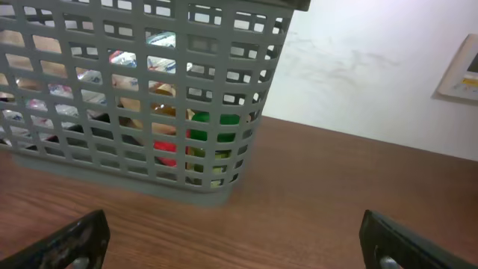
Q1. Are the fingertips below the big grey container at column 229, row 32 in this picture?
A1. yes

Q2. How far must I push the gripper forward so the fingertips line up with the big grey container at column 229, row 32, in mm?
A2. 138

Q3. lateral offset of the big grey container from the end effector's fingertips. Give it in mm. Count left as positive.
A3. +7

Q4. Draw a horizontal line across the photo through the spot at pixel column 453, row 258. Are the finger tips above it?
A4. yes

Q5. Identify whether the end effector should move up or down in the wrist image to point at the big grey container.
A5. up

